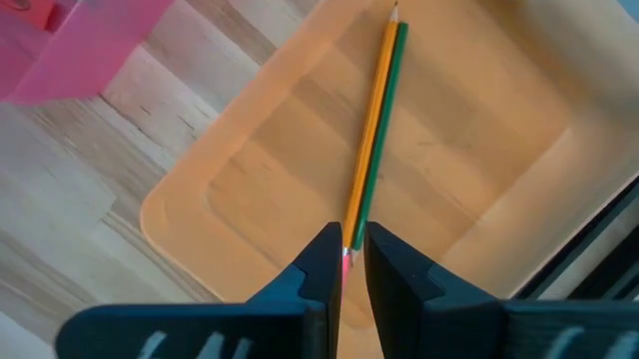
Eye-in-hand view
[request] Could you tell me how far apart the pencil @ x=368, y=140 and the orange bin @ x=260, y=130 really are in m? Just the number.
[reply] 0.078
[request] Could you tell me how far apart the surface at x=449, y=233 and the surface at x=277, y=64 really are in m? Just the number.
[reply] 0.178
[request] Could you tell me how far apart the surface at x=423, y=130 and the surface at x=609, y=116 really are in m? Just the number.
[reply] 0.123
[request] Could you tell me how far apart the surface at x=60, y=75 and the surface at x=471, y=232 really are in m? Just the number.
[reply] 0.284
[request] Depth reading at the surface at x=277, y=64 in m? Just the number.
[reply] 0.225
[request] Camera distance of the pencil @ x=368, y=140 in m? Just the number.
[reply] 0.230
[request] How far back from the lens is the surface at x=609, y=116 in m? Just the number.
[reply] 0.218
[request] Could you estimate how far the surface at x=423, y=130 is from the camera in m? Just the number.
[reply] 0.234
